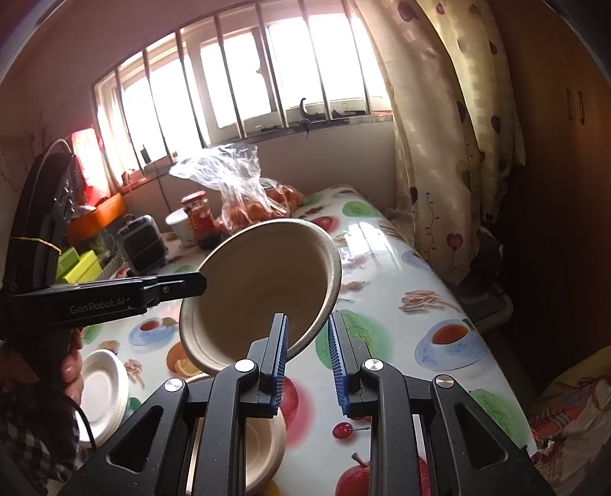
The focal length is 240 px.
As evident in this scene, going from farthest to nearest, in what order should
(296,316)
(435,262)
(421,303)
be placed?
(435,262), (421,303), (296,316)

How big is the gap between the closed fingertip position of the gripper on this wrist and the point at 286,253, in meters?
0.078

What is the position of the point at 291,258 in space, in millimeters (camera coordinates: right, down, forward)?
(-11, -1, 192)

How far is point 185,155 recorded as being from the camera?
69.6cm

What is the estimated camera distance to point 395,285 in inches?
12.52

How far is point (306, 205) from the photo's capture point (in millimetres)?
650

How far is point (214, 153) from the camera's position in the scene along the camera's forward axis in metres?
0.546

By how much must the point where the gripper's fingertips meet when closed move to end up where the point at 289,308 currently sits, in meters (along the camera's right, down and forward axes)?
(-0.014, 0.004, 0.057)

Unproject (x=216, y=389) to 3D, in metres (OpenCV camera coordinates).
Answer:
(-0.028, 0.042, 0.063)

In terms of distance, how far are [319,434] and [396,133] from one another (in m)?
0.756

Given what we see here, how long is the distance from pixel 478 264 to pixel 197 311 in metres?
0.729

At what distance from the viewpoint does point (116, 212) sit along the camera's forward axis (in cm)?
65.3

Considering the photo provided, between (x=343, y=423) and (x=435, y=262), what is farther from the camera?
(x=435, y=262)

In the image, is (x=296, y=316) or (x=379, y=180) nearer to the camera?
(x=296, y=316)

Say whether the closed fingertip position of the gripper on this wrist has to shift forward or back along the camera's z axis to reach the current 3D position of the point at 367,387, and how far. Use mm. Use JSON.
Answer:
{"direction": "back", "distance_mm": 58}

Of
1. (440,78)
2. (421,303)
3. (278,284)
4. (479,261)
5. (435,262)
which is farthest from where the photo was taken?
(479,261)

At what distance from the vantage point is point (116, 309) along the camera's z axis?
9.0 centimetres

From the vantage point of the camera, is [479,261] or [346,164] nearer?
[479,261]

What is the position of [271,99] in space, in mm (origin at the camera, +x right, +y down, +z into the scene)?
(-118, -561, 686)

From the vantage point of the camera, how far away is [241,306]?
199mm

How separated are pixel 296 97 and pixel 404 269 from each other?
683 millimetres

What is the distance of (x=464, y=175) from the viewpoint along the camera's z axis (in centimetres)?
40.8

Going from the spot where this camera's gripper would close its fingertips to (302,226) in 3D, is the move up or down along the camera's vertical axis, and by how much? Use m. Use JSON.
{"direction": "up", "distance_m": 0.061}

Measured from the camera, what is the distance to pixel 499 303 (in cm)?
57.6

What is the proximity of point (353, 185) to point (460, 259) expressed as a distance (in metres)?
0.428

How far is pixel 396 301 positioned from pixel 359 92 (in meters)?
0.702

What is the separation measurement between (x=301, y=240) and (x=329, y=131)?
2.053ft
